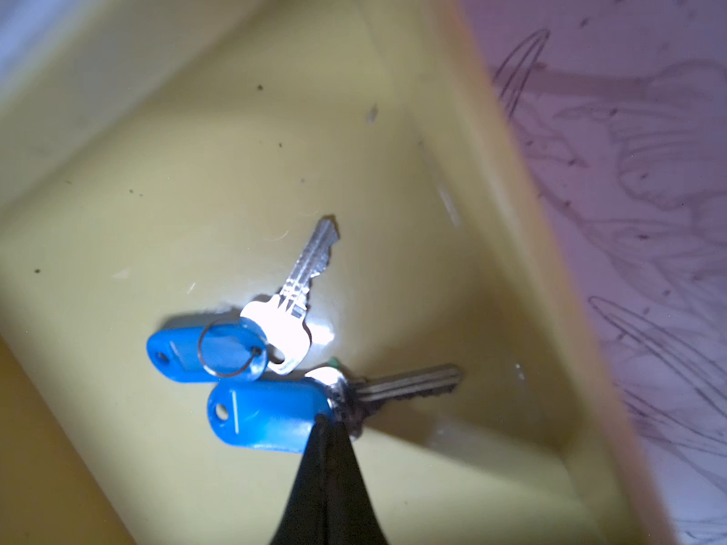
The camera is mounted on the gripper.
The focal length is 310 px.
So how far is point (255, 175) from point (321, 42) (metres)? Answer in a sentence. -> The 3D distance between point (255, 175) and point (321, 42) comes to 0.039 meters.
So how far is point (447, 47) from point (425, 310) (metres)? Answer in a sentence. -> The 3D distance between point (447, 47) and point (425, 310) comes to 0.067 meters.
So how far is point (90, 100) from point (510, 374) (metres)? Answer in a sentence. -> The 3D distance between point (90, 100) and point (510, 374) comes to 0.153 meters.
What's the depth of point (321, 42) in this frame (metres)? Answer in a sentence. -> The camera is separated from point (321, 42) by 0.081 meters.
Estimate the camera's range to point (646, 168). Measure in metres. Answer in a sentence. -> The image puts point (646, 168) at a depth of 0.083 meters.
